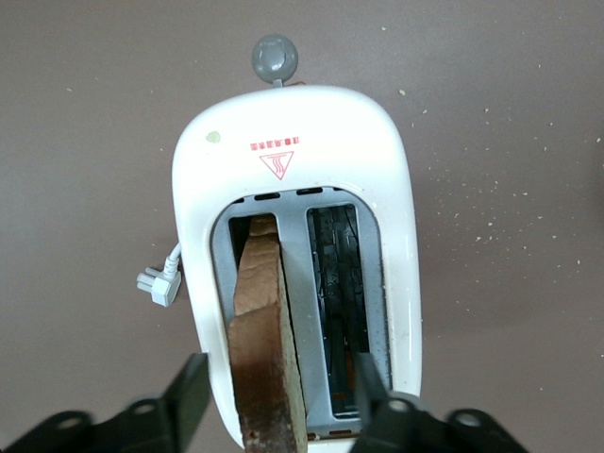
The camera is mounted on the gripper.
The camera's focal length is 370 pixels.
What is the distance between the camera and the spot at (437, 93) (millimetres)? 321
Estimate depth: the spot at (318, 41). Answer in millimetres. 316
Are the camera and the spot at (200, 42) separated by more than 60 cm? No
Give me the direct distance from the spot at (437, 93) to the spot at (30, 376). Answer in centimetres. 51.9
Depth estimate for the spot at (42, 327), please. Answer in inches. 15.4
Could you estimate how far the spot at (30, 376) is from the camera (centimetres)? 40.7
